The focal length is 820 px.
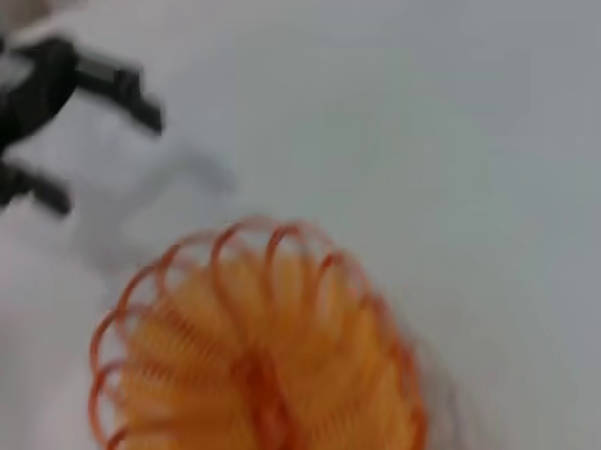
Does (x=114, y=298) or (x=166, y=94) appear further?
(x=166, y=94)

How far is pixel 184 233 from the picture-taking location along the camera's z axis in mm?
463

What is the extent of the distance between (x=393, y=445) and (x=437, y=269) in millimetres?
100

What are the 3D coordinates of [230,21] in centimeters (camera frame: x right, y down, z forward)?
(-5.5, -15.9, 64.2)

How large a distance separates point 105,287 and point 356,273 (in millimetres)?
143

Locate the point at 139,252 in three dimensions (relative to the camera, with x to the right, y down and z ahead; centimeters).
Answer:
(-9.0, 1.5, 46.3)

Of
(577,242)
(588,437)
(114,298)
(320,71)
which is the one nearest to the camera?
(588,437)

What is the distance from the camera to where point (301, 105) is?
1.719ft

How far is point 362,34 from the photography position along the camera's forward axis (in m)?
0.57

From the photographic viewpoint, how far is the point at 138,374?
359 mm

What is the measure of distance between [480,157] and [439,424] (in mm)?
164

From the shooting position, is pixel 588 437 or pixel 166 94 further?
pixel 166 94

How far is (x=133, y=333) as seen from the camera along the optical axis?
1.224ft

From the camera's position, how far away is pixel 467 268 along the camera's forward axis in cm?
38.0

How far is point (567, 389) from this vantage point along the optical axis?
1.046 feet

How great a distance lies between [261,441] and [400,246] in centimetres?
12.0

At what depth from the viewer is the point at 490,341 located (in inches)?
13.63

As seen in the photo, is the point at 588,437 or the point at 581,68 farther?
the point at 581,68

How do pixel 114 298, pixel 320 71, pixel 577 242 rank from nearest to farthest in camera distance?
pixel 577 242
pixel 114 298
pixel 320 71

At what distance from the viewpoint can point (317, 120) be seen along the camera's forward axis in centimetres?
50.6

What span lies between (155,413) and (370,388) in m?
0.09

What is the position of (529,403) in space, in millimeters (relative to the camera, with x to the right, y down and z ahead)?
(89, 69, 320)

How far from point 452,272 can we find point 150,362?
0.14 m
